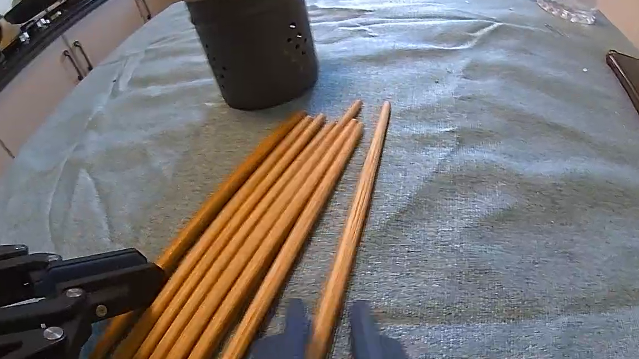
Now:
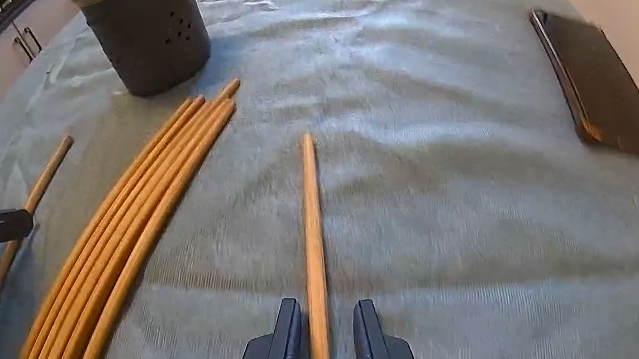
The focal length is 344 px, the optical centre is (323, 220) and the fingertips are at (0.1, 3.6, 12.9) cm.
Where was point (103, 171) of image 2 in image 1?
[202, 184]
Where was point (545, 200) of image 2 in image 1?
out of view
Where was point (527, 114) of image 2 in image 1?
[627, 153]
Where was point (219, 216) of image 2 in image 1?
[368, 242]
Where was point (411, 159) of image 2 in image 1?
[547, 191]
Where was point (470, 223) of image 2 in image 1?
[605, 252]
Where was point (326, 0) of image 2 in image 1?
[426, 31]
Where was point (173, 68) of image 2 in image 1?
[283, 84]
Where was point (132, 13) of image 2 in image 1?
[245, 18]
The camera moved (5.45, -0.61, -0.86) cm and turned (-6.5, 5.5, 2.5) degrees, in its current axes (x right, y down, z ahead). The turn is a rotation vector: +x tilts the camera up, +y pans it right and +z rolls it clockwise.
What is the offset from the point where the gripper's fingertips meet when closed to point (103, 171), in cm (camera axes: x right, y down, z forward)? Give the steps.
Same point in image 1: (202, 184)
Lens distortion: too large to triangulate
Depth by eye ≈ 18.5 cm
Right of the camera ≈ -14.0 cm
Down from the camera ≈ -3.1 cm
From the fingertips = (right, down, depth) - fingertips = (-14.0, -3.1, 18.5) - (0.1, 3.6, 12.9) = (-14.1, -6.7, 5.6) cm
Between the fingers? no
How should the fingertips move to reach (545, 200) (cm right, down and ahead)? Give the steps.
Same point in image 1: out of view, so can't triangulate
Depth by eye ≈ 14.2 cm
Right of the camera ≈ 10.9 cm
Down from the camera ≈ -1.0 cm
From the fingertips = (right, down, depth) - fingertips = (10.9, -1.0, 14.2) - (0.1, 3.6, 12.9) = (10.8, -4.6, 1.3) cm
Between the fingers? no
